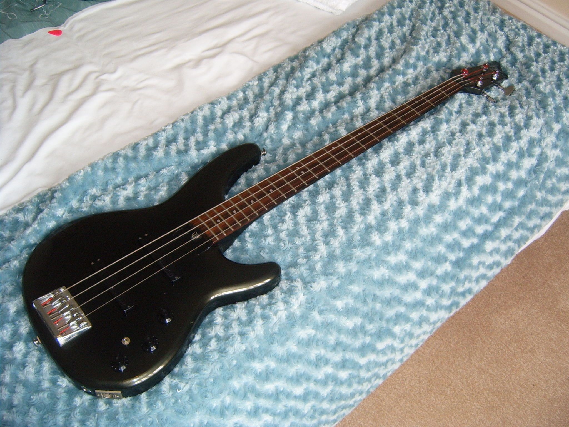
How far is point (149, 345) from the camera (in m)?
0.863
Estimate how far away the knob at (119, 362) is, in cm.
84.9
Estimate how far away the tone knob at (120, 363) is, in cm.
84.9
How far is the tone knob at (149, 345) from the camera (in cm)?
87.0
